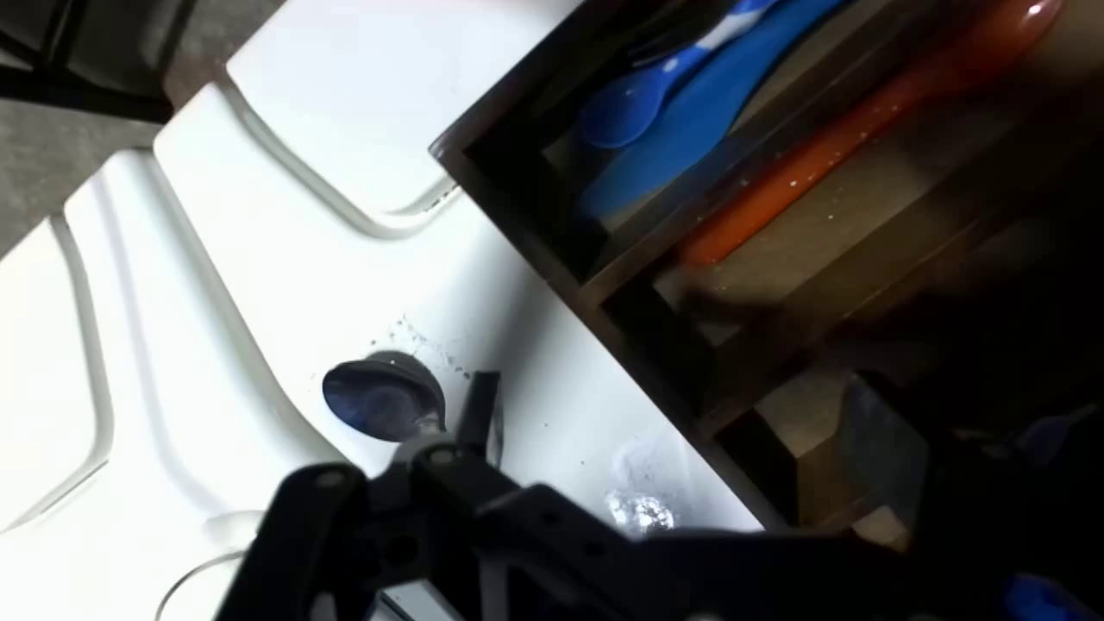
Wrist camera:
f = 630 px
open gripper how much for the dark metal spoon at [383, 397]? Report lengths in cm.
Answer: about 4.6 cm
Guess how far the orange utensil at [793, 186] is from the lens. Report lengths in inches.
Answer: about 9.7 in
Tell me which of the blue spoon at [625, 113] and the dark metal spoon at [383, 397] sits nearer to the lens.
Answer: the blue spoon
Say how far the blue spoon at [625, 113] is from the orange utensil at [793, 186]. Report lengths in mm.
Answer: about 73 mm
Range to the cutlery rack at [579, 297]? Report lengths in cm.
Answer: about 22.2 cm
